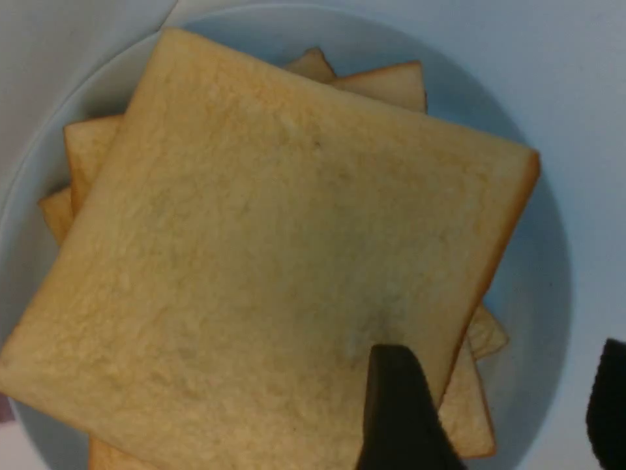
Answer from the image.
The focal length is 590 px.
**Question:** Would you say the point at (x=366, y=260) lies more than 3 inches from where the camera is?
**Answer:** yes

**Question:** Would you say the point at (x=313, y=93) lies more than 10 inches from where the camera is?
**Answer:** no

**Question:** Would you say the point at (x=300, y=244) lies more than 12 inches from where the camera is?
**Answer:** no

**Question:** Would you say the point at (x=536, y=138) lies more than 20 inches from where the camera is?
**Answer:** no

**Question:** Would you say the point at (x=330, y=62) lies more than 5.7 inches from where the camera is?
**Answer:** yes

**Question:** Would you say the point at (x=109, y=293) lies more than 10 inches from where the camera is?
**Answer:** no

